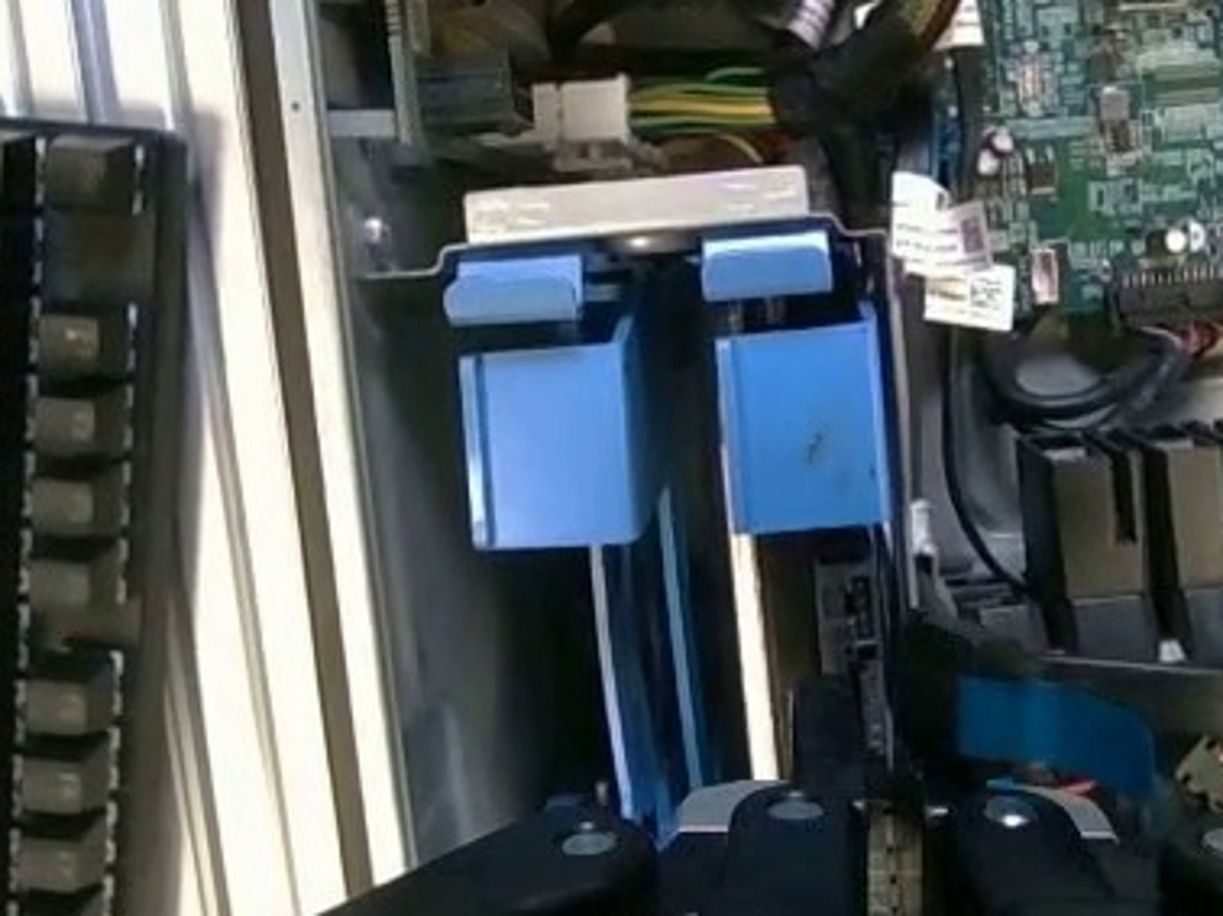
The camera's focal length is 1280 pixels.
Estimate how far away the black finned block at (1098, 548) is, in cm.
24.5
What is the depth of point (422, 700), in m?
0.175
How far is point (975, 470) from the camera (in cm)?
31.0
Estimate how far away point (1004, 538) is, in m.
0.313
